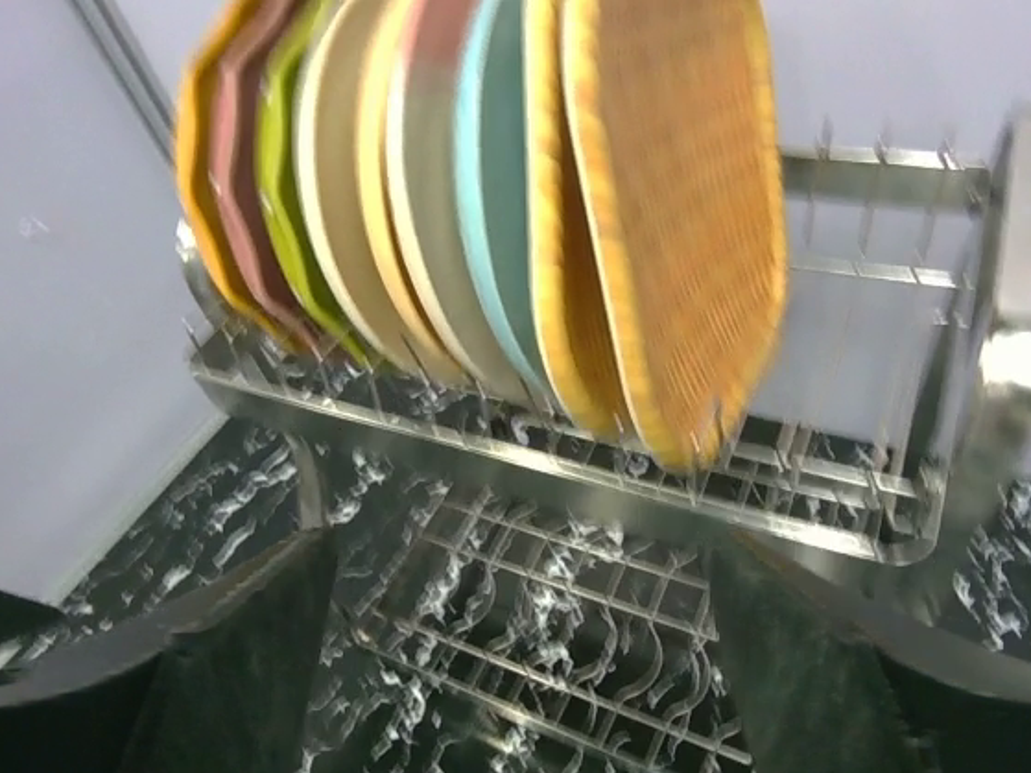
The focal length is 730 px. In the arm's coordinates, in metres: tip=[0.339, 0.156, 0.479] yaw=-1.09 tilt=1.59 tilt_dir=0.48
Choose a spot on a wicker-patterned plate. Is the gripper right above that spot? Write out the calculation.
Wicker-patterned plate: at (670, 93)
Where the gripper would land: below the picture
Error right in the picture ≈ 0.055 m
Error up in the picture ≈ 0.180 m
Picture right, in the arm's axes = (cos(yaw), sin(yaw)) = (cos(-1.09), sin(-1.09)) = (0.462, -0.887)
Picture up, in the arm's axes = (-sin(yaw), cos(yaw)) = (0.887, 0.462)
Move = error right × picture right + error up × picture up = 0.055 × (0.462, -0.887) + 0.180 × (0.887, 0.462) = (0.185, 0.034) m
Target = tip + move = (0.339, 0.156) + (0.185, 0.034) = (0.524, 0.190) m
Distance to move = √(0.185² + 0.034²) = 0.188 m
Lined up (within 0.02 m)? 0.188 ≥ 0.02, so no
